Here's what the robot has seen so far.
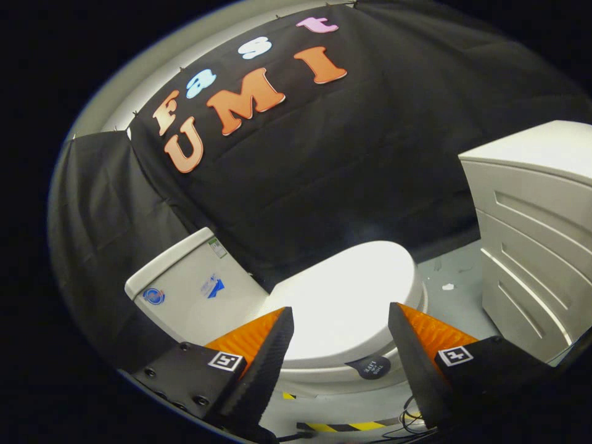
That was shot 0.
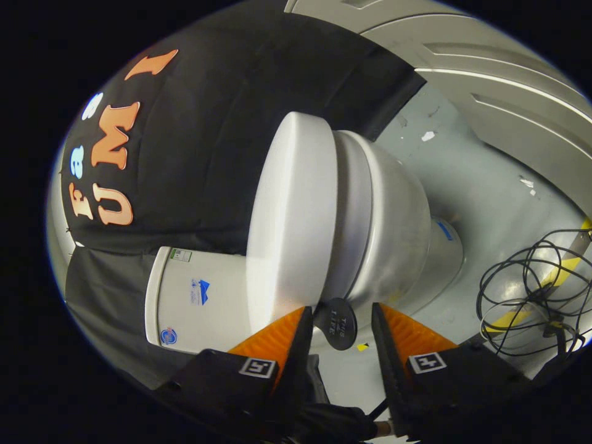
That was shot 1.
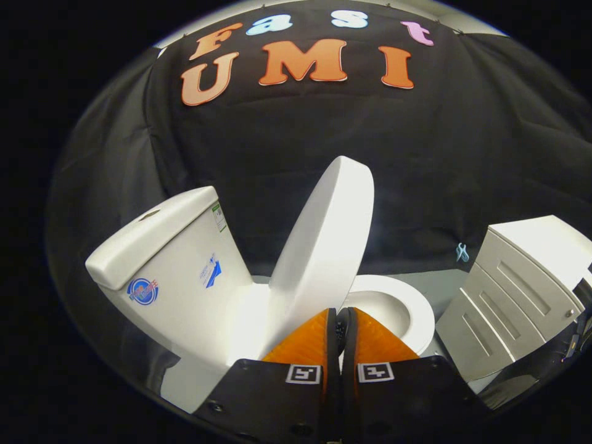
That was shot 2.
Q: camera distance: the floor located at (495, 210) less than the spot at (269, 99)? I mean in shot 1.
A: Yes
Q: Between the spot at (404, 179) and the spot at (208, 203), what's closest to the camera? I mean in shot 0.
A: The spot at (404, 179)
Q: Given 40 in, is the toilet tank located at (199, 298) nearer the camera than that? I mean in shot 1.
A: Yes
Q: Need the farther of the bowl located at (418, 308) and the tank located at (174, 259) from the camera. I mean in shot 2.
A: The bowl
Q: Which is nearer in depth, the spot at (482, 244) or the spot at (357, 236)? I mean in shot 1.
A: The spot at (357, 236)
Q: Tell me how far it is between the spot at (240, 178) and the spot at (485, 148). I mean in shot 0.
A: 47.2 in
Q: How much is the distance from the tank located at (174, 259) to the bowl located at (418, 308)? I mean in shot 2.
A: 22.4 in
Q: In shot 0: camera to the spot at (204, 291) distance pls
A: 19.4 in
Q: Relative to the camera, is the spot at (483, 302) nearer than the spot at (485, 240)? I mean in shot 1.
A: Yes
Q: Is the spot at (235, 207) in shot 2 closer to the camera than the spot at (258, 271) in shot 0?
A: Yes
